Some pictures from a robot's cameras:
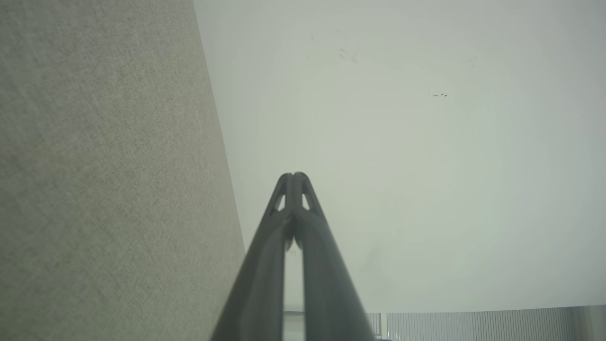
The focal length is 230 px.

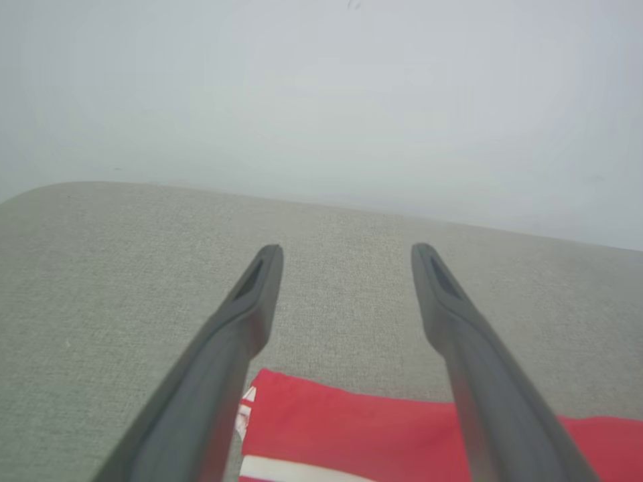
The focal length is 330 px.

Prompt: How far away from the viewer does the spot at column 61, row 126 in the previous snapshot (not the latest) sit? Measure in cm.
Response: 13.2cm

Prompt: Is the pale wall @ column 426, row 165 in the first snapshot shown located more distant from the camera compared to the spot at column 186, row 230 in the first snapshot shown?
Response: yes

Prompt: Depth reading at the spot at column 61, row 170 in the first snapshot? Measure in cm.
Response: 13.2cm

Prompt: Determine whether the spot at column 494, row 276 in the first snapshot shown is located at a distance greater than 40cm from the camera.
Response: yes

